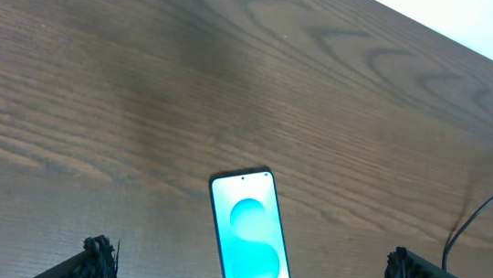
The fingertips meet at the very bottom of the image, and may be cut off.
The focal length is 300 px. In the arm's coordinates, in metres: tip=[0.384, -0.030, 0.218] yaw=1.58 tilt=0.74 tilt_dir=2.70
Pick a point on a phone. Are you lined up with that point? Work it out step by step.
Phone: pixel (243, 191)
Where the gripper would land, going straight down: (165, 234)
Offset right in the picture: about 0.078 m
Offset up in the picture: about 0.045 m
Picture right, in the arm's axes = (cos(yaw), sin(yaw)) = (cos(1.58), sin(1.58)) = (-0.009, 1.000)
Picture up, in the arm's axes = (-sin(yaw), cos(yaw)) = (-1.000, -0.009)
Move = offset right * picture right + offset up * picture up = 0.078 * (-0.009, 1.000) + 0.045 * (-1.000, -0.009) = (-0.046, 0.078) m
New position = tip + move = (0.384, -0.030) + (-0.046, 0.078) = (0.338, 0.048) m
Distance to move = sqrt((-0.046)^2 + 0.078^2) = 0.091 m
Lined up (within 0.02 m)? 0.091 >= 0.02, so no
